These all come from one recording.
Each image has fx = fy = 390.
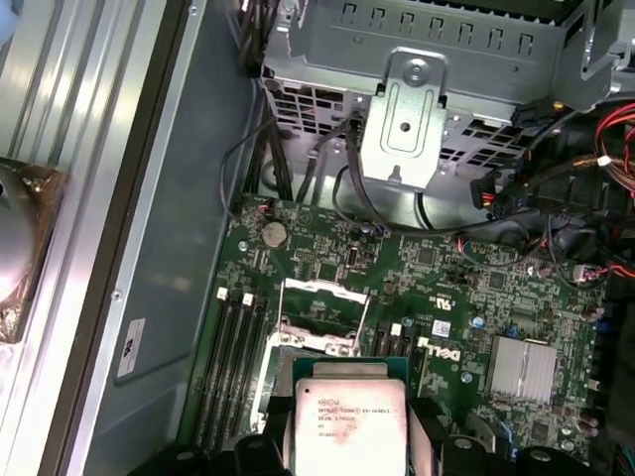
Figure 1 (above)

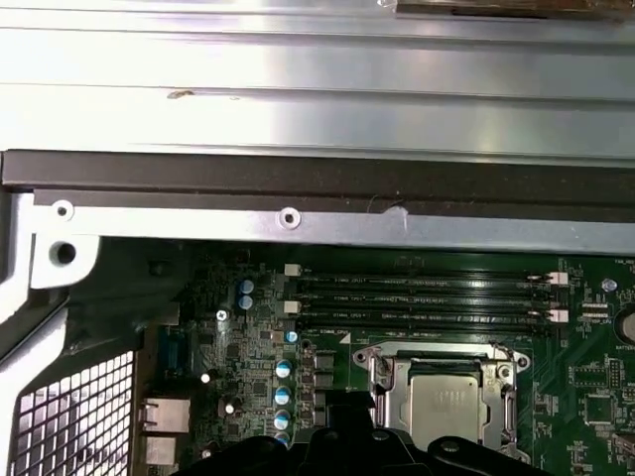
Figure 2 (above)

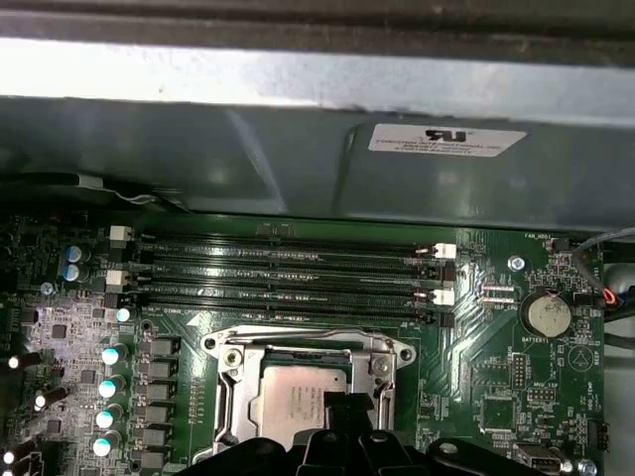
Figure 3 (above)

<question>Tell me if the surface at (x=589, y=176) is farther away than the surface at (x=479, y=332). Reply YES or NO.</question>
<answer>NO.</answer>
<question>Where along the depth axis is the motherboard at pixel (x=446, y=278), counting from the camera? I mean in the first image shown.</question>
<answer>0.312 m.</answer>
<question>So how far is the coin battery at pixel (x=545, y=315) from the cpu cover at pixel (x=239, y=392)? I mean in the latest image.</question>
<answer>0.148 m.</answer>
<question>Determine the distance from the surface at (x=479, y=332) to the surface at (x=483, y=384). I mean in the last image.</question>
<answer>0.025 m.</answer>
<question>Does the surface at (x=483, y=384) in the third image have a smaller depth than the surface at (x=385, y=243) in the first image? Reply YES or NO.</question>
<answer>YES.</answer>
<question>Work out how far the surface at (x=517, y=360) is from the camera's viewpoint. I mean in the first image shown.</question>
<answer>0.294 m.</answer>
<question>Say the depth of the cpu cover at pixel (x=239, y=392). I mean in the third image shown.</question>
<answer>0.182 m.</answer>
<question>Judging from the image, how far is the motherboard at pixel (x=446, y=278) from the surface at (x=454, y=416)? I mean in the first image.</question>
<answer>0.106 m.</answer>
